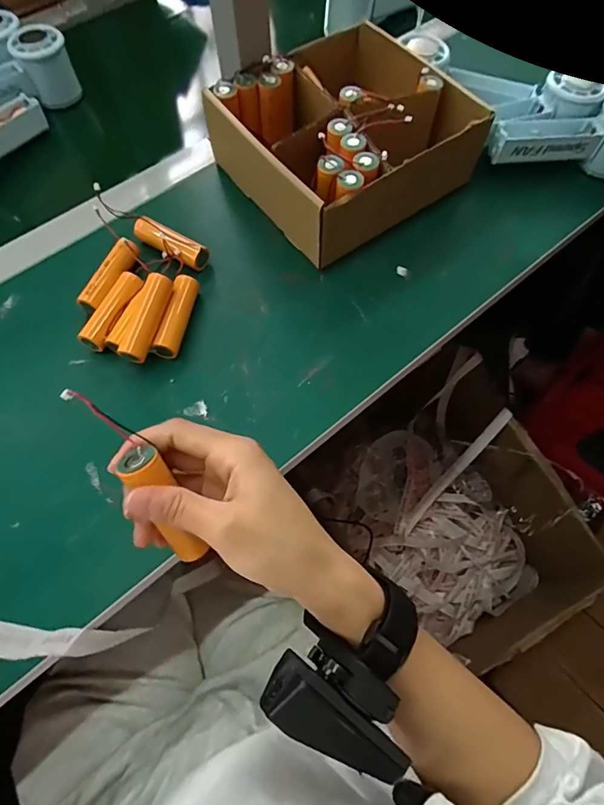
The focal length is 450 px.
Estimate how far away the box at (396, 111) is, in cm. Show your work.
Opposite edges: (242, 192), (443, 73)
Real size: about 22.4 cm
Apparent size = sqrt((443 - 242)^2 + (192 - 73)^2) = 234 px
Depth = focal length * real size / apparent size = 450 * 22.4 / 234 = 43.1 cm
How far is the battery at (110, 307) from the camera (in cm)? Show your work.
Opposite edges: (133, 273), (88, 345)
Real size: about 7.3 cm
Apparent size = sqrt((133 - 88)^2 + (345 - 273)^2) = 85 px
Depth = focal length * real size / apparent size = 450 * 7.3 / 85 = 38.6 cm
